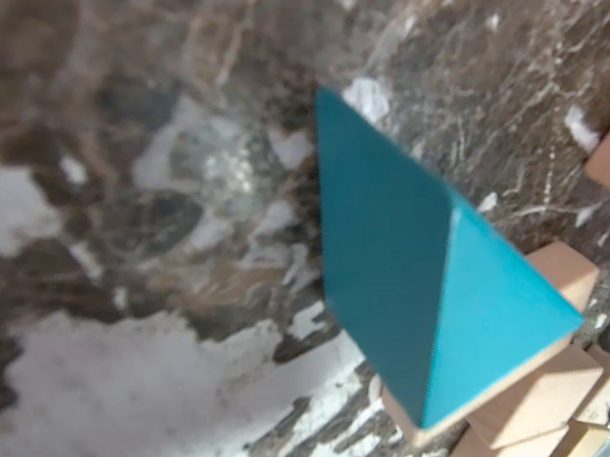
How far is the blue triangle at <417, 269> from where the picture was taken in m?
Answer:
0.054 metres
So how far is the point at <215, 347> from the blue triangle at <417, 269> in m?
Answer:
0.042 metres
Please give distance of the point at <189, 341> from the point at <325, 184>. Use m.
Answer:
0.032 metres
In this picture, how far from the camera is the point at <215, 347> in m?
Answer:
0.082 metres
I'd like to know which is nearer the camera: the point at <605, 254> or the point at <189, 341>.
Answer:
the point at <189, 341>
